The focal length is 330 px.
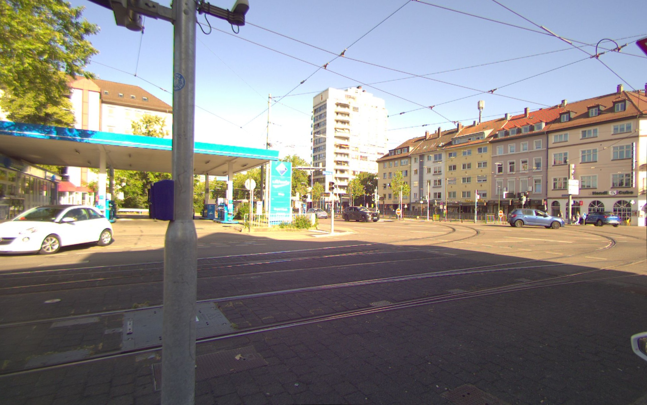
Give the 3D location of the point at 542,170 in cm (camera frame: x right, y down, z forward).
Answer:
(3610, -558, 5537)

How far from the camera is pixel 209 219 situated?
87.2 feet

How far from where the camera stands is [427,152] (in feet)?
252

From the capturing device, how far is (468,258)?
904 centimetres

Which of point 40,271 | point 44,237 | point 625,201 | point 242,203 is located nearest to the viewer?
point 40,271

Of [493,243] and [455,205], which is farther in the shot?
[455,205]

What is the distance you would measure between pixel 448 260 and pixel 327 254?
10.3 feet

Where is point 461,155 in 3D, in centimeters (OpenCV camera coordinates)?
(2816, -984, 6884)

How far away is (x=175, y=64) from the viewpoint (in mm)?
1572

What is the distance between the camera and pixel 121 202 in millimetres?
47521

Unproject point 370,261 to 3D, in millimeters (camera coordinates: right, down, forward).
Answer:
(1099, 1350, 8274)

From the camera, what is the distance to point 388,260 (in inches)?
329

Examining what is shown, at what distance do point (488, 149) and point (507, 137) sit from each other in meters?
3.98

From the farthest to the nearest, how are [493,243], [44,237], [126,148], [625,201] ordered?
[625,201]
[126,148]
[493,243]
[44,237]

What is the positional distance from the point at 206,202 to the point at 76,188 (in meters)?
26.9

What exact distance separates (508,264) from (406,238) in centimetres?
607

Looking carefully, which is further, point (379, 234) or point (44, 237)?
point (379, 234)

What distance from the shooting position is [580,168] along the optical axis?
50.6 m

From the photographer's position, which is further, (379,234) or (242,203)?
(242,203)

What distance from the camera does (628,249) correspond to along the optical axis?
37.2 ft

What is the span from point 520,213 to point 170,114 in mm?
30574

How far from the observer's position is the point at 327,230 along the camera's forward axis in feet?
62.7

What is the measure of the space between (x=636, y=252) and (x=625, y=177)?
156 feet
